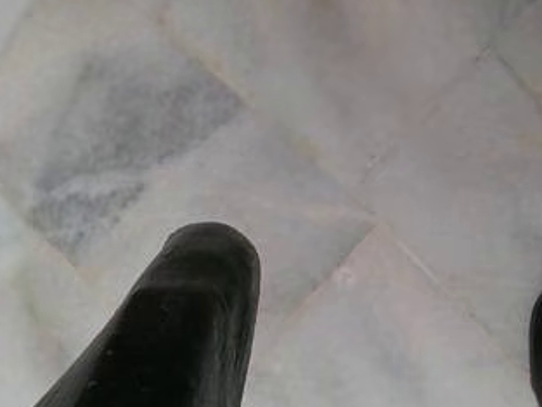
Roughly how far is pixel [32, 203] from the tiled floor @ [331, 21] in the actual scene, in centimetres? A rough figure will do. 36 centimetres
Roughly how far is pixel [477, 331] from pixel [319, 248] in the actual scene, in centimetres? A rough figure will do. 17 centimetres
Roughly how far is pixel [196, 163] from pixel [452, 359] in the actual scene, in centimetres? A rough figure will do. 31 centimetres
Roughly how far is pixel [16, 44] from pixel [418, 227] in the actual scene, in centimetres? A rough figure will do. 46 centimetres
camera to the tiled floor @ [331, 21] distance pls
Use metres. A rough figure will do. 0.68 metres
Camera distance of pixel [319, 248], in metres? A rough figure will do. 0.67 metres
